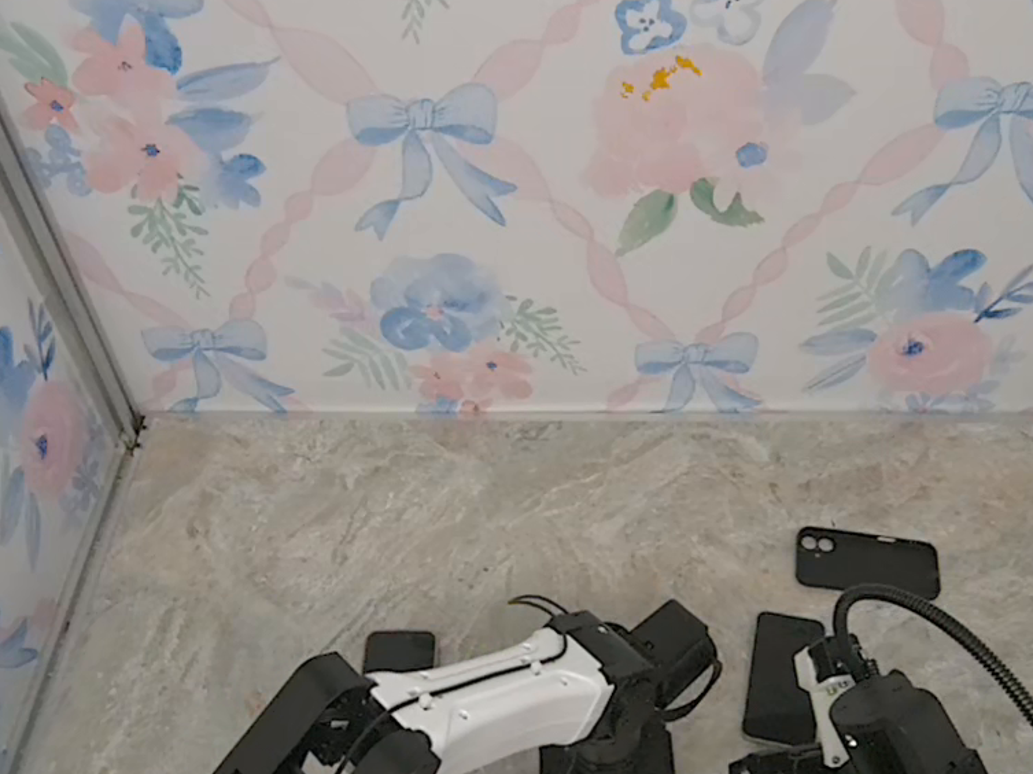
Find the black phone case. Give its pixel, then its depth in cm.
(908, 567), 110.3 cm
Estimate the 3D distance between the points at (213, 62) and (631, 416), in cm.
59.3
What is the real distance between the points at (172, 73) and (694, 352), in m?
0.61
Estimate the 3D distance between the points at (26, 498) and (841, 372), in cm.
91.9
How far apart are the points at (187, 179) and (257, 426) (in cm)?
30.7
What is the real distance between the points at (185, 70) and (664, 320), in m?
0.55
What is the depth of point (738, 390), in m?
1.25
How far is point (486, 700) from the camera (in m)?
0.58
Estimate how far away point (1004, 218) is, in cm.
105.7
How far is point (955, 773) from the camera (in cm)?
63.3
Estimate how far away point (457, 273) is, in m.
1.11
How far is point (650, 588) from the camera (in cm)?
109.1
